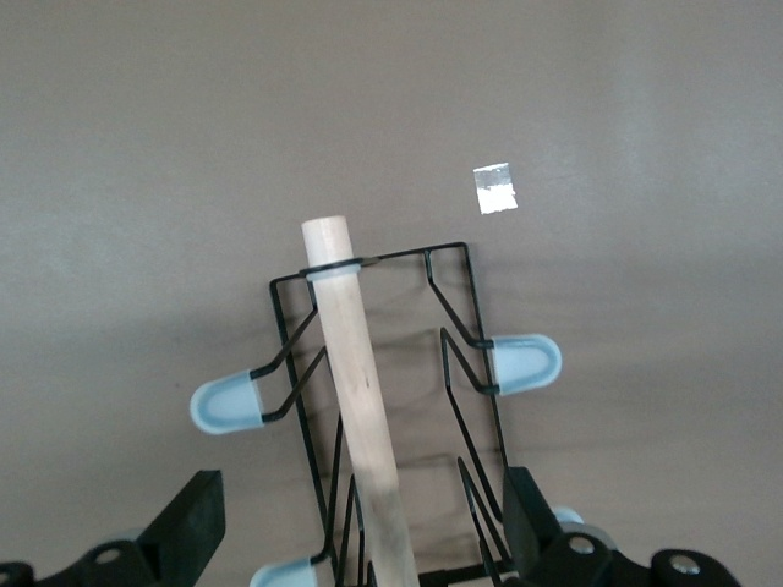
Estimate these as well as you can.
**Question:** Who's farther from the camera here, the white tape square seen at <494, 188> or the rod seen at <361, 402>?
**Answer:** the white tape square

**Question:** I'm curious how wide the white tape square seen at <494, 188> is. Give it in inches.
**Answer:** 0.9 in

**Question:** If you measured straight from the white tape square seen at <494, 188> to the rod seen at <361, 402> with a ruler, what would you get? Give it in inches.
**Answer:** 8.2 in

